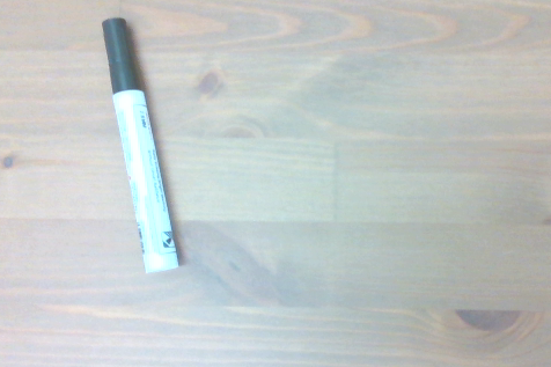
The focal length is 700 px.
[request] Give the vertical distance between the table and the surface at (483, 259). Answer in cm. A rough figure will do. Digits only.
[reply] 0
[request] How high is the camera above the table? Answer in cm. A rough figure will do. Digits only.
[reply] 38
